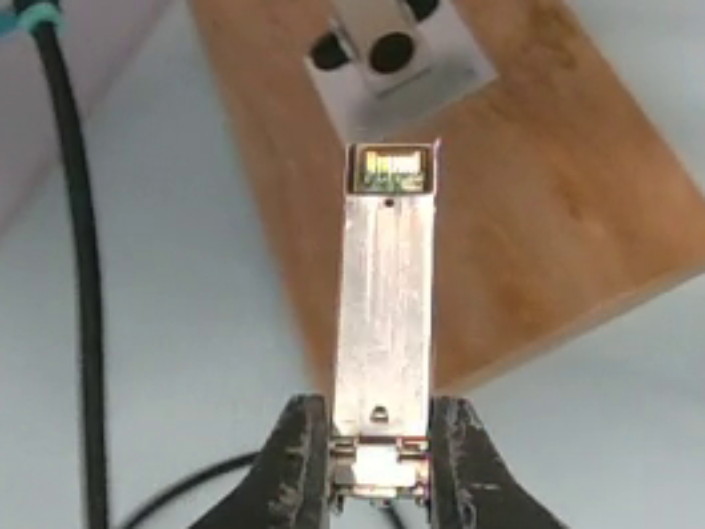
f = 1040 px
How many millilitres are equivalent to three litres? Three litres are equivalent to 3,000 millilitres.
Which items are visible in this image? Metal module, gripper jaws, wooden board, metal bracket, black cables
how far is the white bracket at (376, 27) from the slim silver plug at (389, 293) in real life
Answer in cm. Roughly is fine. 44 cm.
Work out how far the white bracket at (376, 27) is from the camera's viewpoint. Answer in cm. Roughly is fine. 56 cm.
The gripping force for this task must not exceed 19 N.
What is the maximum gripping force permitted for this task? 19 N
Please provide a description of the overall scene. A dark gripper holds a slim silver module with exposed contacts at its far end. Behind it, a brown wooden board with a metal bracket rests on a pale surface. Black cables run along the left side and near the bottom of the view.
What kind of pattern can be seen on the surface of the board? Wood grain
